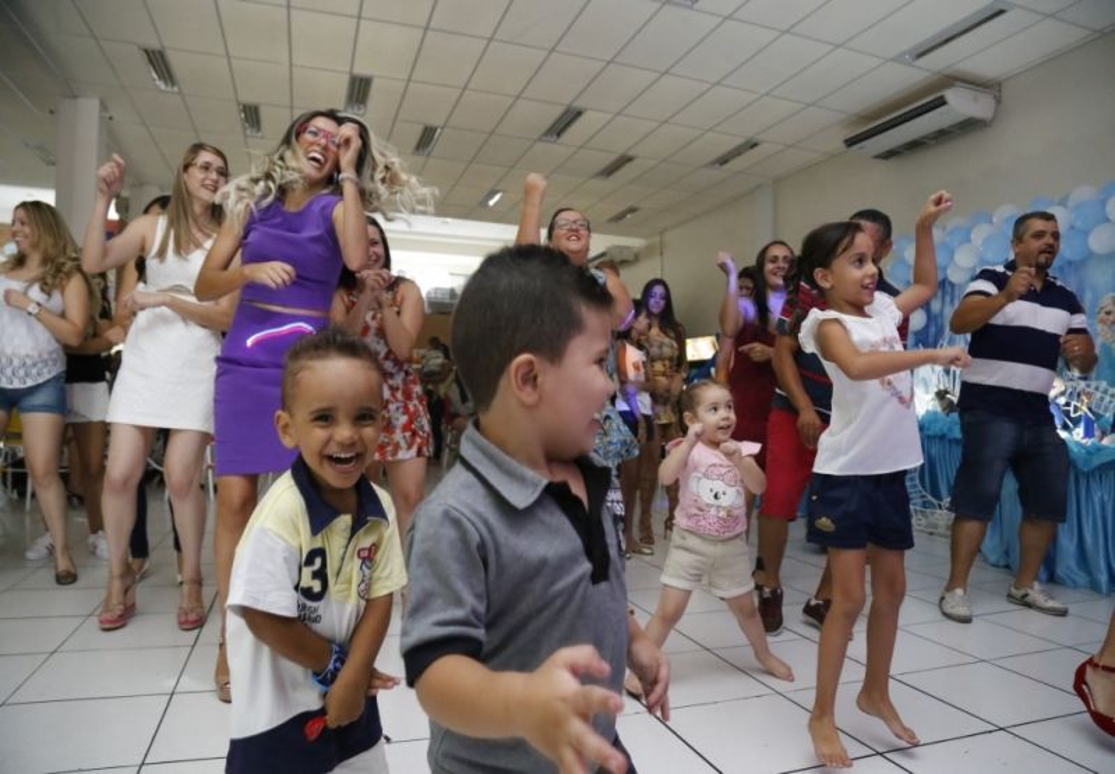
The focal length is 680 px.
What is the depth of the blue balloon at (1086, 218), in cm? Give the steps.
Opposite edges: (1070, 216), (1106, 216)
True size: about 20.7 cm
Size in pixels = 1106 - 1070 = 36 px
Depth = focal length * true size / size in pixels = 680 * 20.7 / 36 = 391.0 cm
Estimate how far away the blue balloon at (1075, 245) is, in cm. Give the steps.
Opposite edges: (1073, 228), (1073, 262)
True size: about 20.1 cm
Size in pixels = 262 - 228 = 34 px
Depth = focal length * true size / size in pixels = 680 * 20.1 / 34 = 402.0 cm
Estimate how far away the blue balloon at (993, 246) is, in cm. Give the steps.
Opposite edges: (995, 232), (995, 264)
True size: about 20.8 cm
Size in pixels = 264 - 232 = 32 px
Depth = focal length * true size / size in pixels = 680 * 20.8 / 32 = 442.0 cm
